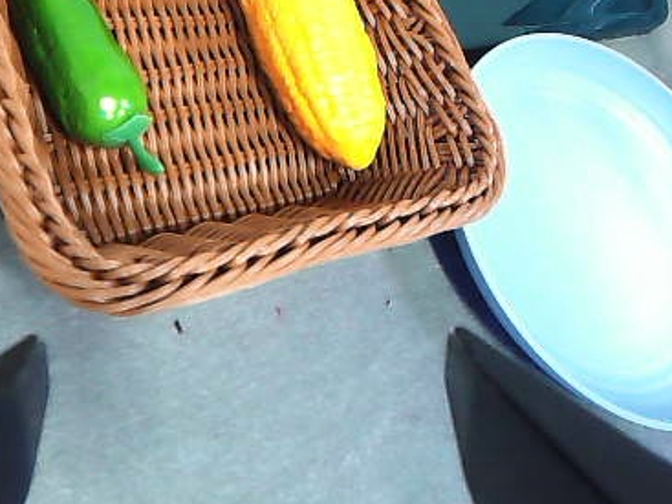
the wide round matte blue plate at 621,228 horizontal offset from tool tip = Right by 7.6 in
left-right and up-down from the gripper axis to the green pepper-like pod at 63,8 = Left by 2.7 in / up by 0.6 in
depth at the green pepper-like pod at 63,8 = 11.8 in
jaw tip to the shallow brown woven wicker basket at 257,246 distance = 5.3 in
